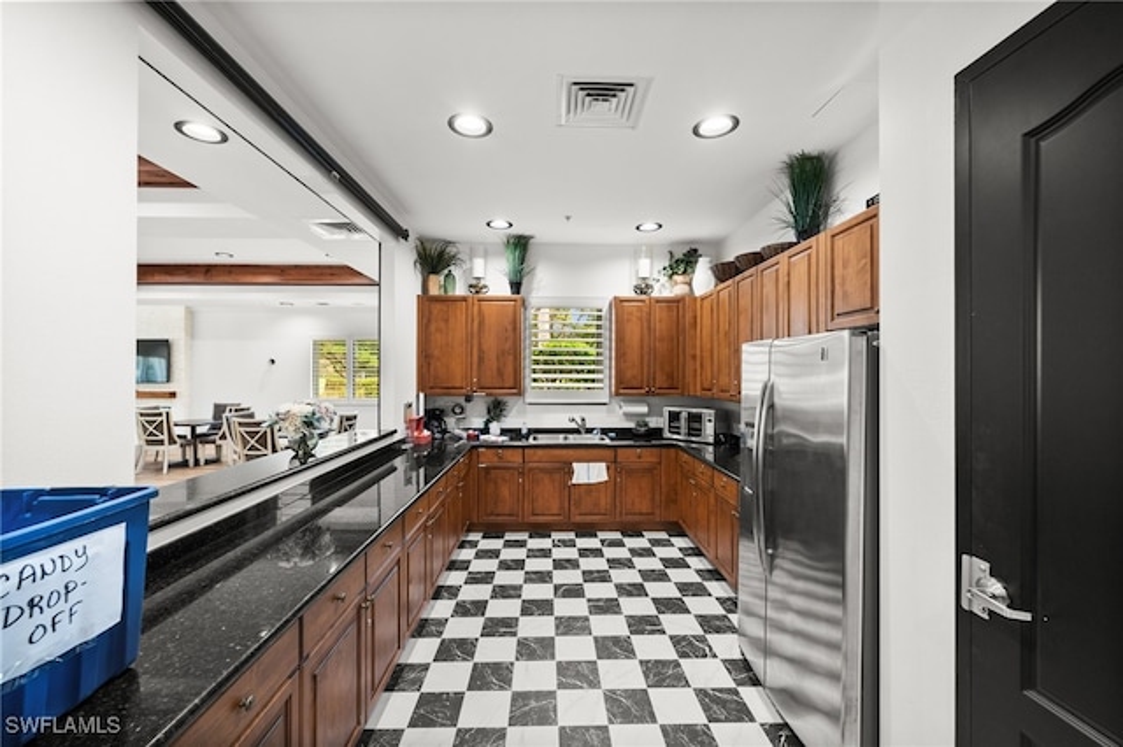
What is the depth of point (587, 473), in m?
4.47
